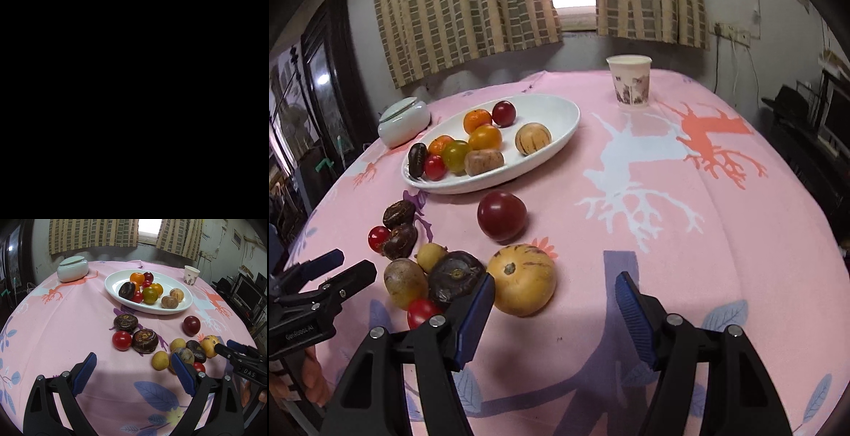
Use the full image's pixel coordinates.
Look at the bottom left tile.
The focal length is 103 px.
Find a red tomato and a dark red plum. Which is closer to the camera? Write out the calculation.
Red tomato: at (122, 340), depth ≈ 14.4 cm
Dark red plum: at (191, 325), depth ≈ 17.9 cm
Compare the depths: 14.4 < 17.9
Closer to the camera: red tomato
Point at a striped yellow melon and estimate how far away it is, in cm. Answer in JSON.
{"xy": [209, 345], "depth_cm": 14.9}
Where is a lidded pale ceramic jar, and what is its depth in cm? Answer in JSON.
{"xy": [73, 268], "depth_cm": 28.2}
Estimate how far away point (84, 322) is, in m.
0.185
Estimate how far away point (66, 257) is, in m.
0.737
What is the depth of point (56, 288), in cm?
27.2
